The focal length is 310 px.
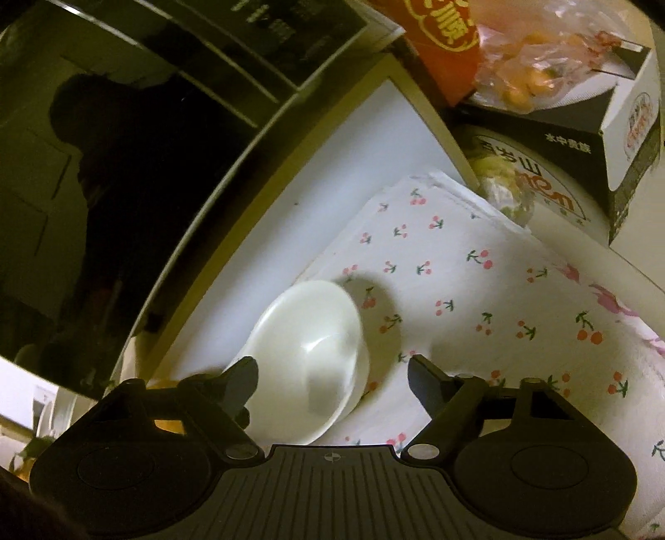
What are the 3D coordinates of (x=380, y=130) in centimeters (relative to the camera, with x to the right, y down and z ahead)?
(4.3, -14.6, 26.1)

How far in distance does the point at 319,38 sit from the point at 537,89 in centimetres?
27.9

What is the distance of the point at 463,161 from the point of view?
1.033 ft

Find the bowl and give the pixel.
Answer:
(312, 332)

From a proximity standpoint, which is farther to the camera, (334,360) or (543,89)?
(543,89)

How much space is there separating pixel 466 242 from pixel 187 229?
0.193 meters

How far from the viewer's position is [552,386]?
0.388 feet

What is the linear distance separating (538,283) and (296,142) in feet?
0.704

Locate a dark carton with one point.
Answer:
[582, 124]

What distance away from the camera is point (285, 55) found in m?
0.158

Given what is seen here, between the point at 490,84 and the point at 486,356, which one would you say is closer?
the point at 486,356

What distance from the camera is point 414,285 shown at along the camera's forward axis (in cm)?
20.8

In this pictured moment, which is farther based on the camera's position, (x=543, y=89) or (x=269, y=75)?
(x=543, y=89)

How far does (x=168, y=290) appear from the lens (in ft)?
0.989

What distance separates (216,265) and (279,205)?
83 mm

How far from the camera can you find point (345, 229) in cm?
28.6

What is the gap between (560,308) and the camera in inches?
5.08

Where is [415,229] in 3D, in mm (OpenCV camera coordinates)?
(61, -43, 224)

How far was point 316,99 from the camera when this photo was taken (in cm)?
24.1
